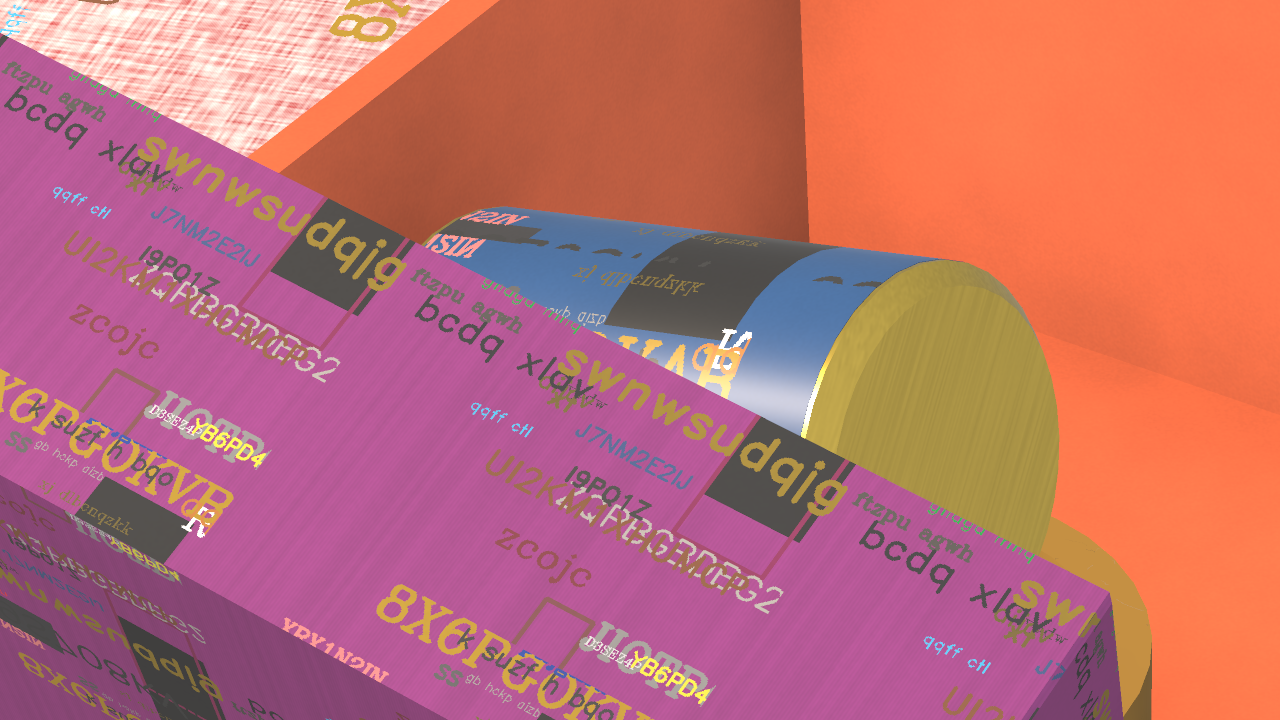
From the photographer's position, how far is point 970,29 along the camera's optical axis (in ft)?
3.424

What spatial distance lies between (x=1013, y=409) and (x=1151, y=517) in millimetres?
123

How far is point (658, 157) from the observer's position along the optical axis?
1038 millimetres

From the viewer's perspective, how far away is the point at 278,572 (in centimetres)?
64.6

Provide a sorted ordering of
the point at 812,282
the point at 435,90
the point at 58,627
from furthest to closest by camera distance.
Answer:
the point at 435,90
the point at 812,282
the point at 58,627

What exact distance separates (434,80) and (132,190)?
28.4 cm

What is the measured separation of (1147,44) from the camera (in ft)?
3.341

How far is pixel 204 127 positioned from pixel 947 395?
1.031 ft

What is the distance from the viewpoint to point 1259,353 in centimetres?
104.3

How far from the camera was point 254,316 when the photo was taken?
26.24 inches

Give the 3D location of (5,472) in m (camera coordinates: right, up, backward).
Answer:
(-0.081, -0.014, -0.659)

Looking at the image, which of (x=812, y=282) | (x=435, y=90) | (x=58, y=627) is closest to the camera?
(x=58, y=627)

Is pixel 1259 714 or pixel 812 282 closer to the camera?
pixel 812 282

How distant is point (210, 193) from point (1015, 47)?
386 millimetres

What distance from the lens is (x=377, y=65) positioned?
37.57 inches

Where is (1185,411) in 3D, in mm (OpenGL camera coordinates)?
(111, -10, -1051)

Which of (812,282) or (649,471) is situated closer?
(649,471)

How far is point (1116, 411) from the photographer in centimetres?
105.3

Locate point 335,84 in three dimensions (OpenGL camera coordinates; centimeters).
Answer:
(-6.9, 6.2, -117.4)

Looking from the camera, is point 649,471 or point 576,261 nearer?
point 649,471

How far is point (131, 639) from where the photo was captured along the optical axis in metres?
0.679

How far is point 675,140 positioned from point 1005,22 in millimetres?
70

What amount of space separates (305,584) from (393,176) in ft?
1.052
